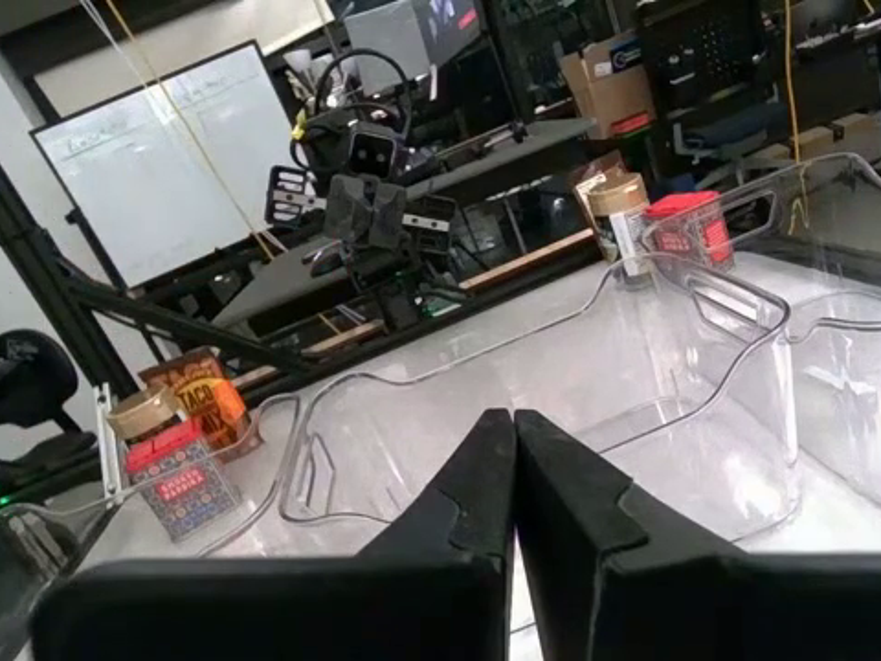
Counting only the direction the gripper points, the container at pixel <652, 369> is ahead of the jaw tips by 35 cm.
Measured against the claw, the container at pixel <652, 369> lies right.
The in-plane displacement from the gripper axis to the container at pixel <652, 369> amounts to 15 cm right and 14 cm down.
